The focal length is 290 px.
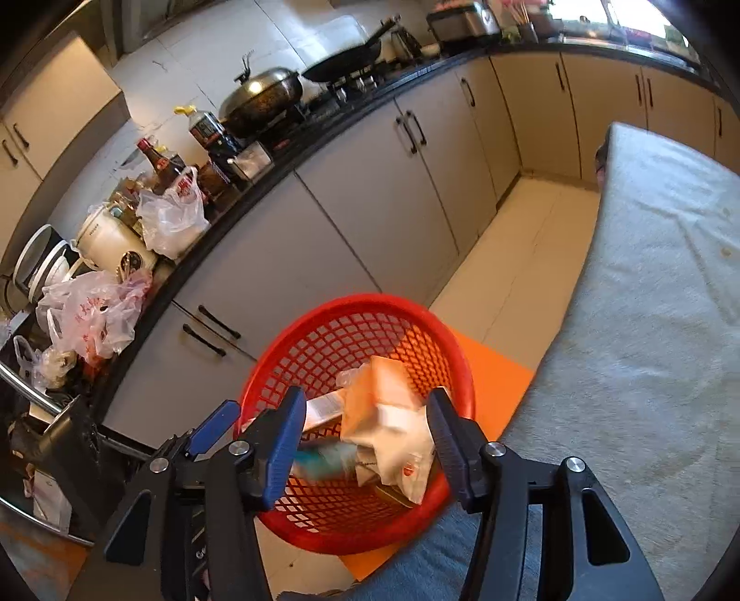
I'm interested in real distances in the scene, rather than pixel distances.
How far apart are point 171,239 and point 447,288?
0.987 metres

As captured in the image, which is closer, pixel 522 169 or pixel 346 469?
pixel 346 469

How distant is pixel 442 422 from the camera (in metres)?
0.095

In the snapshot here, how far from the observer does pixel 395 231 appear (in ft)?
2.725

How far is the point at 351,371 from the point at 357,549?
171mm

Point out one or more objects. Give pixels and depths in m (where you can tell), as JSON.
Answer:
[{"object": "grey cloth", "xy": [648, 324]}, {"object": "orange mat", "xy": [500, 379], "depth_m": 0.317}]

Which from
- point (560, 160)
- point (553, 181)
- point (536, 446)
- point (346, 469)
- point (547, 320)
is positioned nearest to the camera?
point (536, 446)

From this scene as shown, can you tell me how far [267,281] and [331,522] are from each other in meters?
0.552

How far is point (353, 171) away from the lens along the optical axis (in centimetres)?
65.6

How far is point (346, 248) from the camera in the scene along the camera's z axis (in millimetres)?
740

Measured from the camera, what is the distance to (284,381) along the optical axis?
272 millimetres

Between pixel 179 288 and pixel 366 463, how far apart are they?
519mm

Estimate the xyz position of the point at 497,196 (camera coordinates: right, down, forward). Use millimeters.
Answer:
(637, -588, 1163)

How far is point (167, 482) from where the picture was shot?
0.055 m

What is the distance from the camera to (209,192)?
0.687 metres

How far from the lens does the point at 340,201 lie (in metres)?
0.671

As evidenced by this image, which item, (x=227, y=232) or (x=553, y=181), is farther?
(x=553, y=181)

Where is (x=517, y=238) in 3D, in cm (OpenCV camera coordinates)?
(67.4, -35.4, 108.2)
